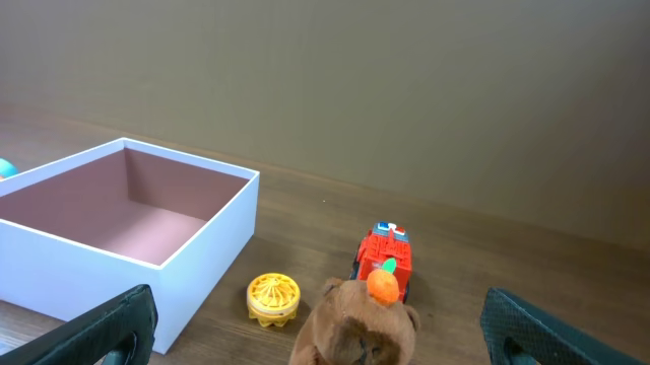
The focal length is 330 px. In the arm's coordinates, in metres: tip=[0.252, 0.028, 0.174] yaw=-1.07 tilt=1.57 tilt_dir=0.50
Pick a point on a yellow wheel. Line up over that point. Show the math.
Yellow wheel: pixel (274, 290)
Going straight down, the gripper lands: below the picture
Gap right in the picture ≈ -0.019 m
Gap up in the picture ≈ 0.176 m
Picture right, in the arm's axes = (cos(yaw), sin(yaw)) = (cos(-1.07), sin(-1.07)) = (0.480, -0.877)
Picture up, in the arm's axes = (-sin(yaw), cos(yaw)) = (0.877, 0.480)
Move = gap right × picture right + gap up × picture up = -0.019 × (0.480, -0.877) + 0.176 × (0.877, 0.480) = (0.145, 0.101) m
Target = tip + move = (0.252, 0.028) + (0.145, 0.101) = (0.397, 0.129) m
Distance to move = √(0.145² + 0.101²) = 0.177 m
Already lined up (within 0.02 m)? 0.177 ≥ 0.02, so no
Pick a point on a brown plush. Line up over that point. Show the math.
Brown plush: pixel (358, 331)
Going straight down, the gripper lands: below the picture
Gap right in the picture ≈ 0.034 m
Gap up in the picture ≈ 0.061 m
Picture right, in the arm's axes = (cos(yaw), sin(yaw)) = (cos(-1.07), sin(-1.07)) = (0.480, -0.877)
Picture up, in the arm's axes = (-sin(yaw), cos(yaw)) = (0.877, 0.480)
Move = gap right × picture right + gap up × picture up = 0.034 × (0.480, -0.877) + 0.061 × (0.877, 0.480) = (0.070, -0.001) m
Target = tip + move = (0.252, 0.028) + (0.070, -0.001) = (0.322, 0.027) m
Distance to move = √(0.070² + (-0.001)²) = 0.070 m
Already lined up (within 0.02 m)? 0.070 ≥ 0.02, so no
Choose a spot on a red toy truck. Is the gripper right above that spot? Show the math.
Red toy truck: pixel (384, 244)
Going straight down, the gripper lands: below the picture
Gap right in the picture ≈ 0.086 m
Gap up in the picture ≈ 0.215 m
Picture right, in the arm's axes = (cos(yaw), sin(yaw)) = (cos(-1.07), sin(-1.07)) = (0.480, -0.877)
Picture up, in the arm's axes = (-sin(yaw), cos(yaw)) = (0.877, 0.480)
Move = gap right × picture right + gap up × picture up = 0.086 × (0.480, -0.877) + 0.215 × (0.877, 0.480) = (0.230, 0.028) m
Target = tip + move = (0.252, 0.028) + (0.230, 0.028) = (0.482, 0.056) m
Distance to move = √(0.230² + 0.028²) = 0.232 m
Lined up (within 0.02 m)? 0.232 ≥ 0.02, so no
